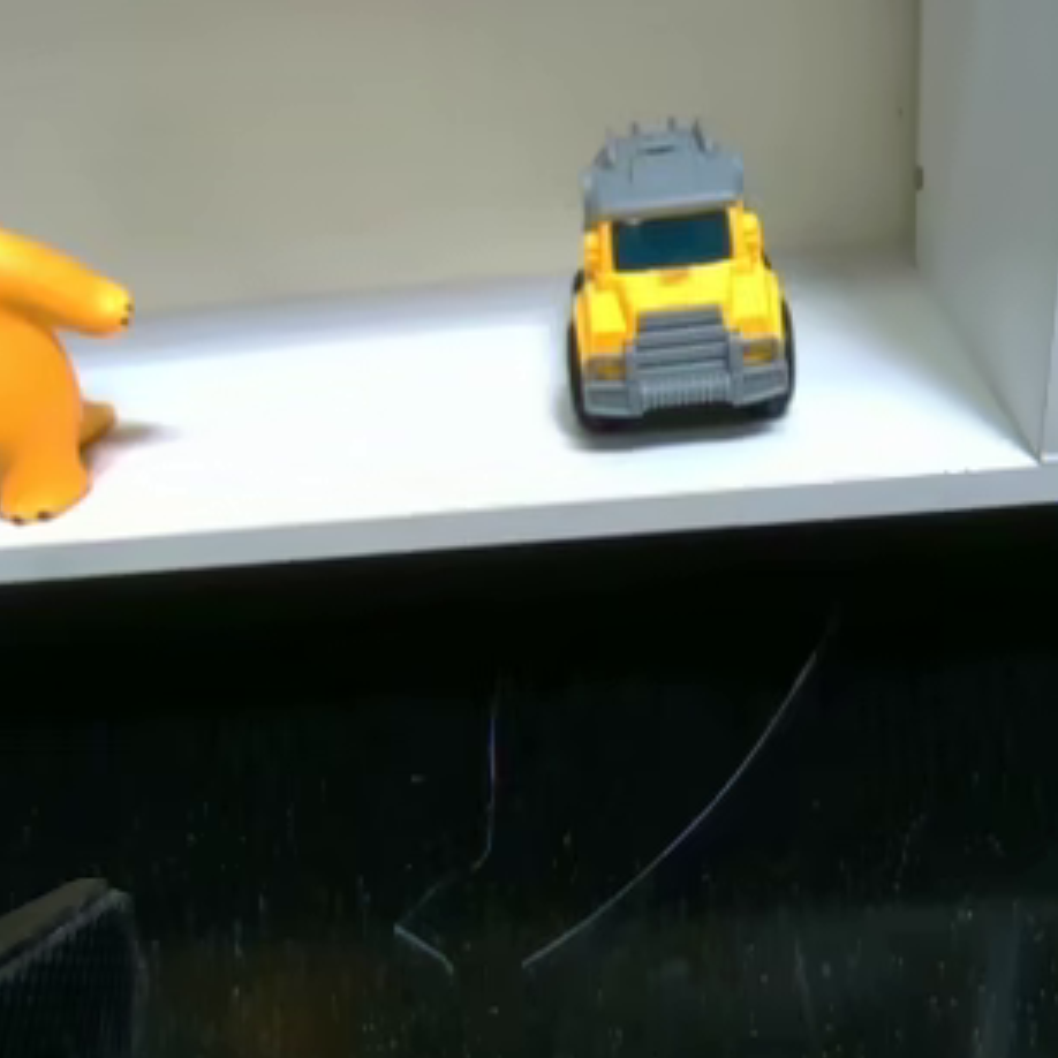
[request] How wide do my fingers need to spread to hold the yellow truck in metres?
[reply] about 0.053 m
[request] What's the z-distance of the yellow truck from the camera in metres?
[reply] about 0.297 m
